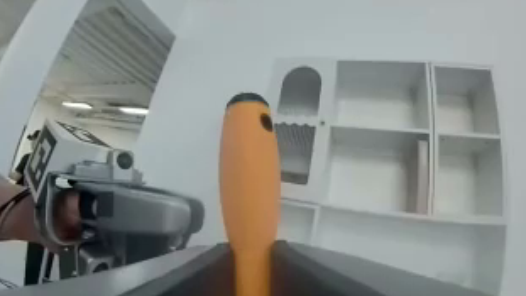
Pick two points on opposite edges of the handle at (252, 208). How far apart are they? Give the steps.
Real size ≈ 2.5 cm
Opposite edges: (222, 208), (279, 208)
Size in pixels = 279 - 222 = 57 px
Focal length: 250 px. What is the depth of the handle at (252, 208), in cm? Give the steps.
Distance = focal length · real size / size in pixels = 250 · 2.5 / 57 = 11.0 cm
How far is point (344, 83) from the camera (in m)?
1.325
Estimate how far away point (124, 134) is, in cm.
447.9
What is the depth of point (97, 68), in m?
3.301
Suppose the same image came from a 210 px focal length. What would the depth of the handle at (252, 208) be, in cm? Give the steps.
Distance = focal length · real size / size in pixels = 210 · 2.5 / 57 = 9.2 cm
